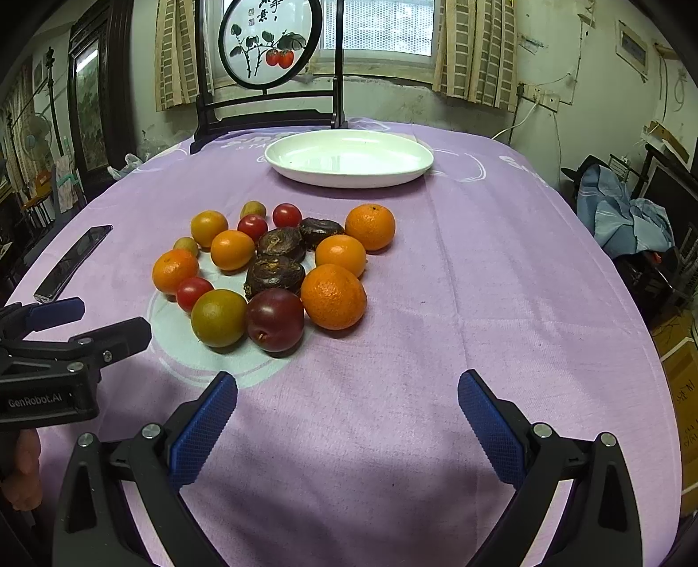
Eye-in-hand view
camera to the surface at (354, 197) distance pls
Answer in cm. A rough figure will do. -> 32 cm.
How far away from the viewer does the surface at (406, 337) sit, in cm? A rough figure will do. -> 18 cm.
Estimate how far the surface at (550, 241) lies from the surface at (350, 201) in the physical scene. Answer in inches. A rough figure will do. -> 10 in.
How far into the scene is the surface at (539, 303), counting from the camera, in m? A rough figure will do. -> 0.20 m.
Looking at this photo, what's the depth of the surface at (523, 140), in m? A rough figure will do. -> 0.92 m.
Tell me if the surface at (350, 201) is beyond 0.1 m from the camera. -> Yes.
